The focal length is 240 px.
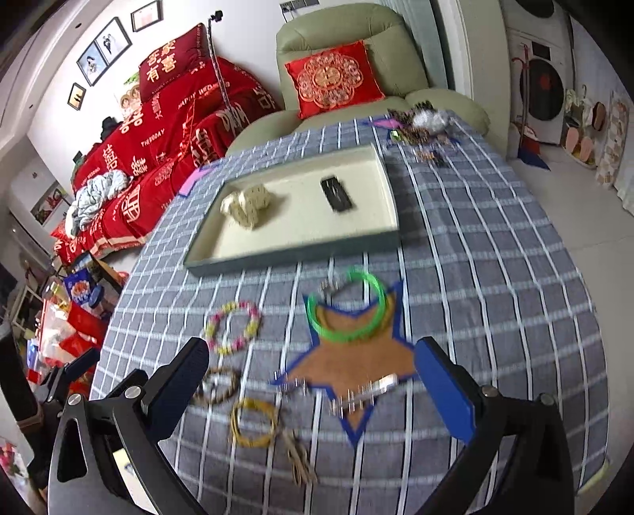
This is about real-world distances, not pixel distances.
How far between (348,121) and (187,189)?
465 millimetres

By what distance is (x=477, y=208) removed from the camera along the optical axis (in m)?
0.258

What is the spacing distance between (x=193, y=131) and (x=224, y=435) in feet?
3.896

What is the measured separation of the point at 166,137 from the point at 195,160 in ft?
2.690

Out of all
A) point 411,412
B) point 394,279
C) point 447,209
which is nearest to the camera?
point 411,412

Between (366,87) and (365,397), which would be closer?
(365,397)

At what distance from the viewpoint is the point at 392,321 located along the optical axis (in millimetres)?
216

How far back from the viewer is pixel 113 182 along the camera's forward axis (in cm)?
150.1

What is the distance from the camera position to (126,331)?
1.092 feet

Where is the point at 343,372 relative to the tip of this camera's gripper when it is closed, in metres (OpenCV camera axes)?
(0.028, 0.055, 0.074)

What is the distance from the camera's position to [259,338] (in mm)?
250

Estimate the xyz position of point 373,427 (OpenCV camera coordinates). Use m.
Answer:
(0.052, 0.129, 0.166)

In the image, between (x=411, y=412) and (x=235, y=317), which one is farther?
(x=235, y=317)

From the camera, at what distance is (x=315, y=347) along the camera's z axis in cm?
22.7

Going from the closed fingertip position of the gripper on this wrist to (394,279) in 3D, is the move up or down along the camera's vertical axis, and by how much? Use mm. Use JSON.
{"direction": "up", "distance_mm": 27}

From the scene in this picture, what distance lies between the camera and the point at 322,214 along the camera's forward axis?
1.090 ft

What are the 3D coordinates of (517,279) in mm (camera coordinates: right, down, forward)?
(220, 9, 189)

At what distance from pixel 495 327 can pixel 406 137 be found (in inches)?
14.48

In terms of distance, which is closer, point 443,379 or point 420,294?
point 443,379

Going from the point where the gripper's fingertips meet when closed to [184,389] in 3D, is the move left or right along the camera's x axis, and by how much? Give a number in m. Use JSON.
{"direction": "left", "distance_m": 0.053}

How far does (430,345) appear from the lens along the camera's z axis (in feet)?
0.321

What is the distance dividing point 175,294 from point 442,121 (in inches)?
22.11

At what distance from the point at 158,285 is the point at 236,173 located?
312mm

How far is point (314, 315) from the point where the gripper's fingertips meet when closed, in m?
0.110

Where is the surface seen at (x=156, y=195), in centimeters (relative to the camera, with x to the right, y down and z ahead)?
(-90.9, -44.1, 118.1)

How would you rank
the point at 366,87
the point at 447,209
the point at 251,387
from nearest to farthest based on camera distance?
the point at 251,387
the point at 447,209
the point at 366,87

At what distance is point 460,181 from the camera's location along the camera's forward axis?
29.4cm
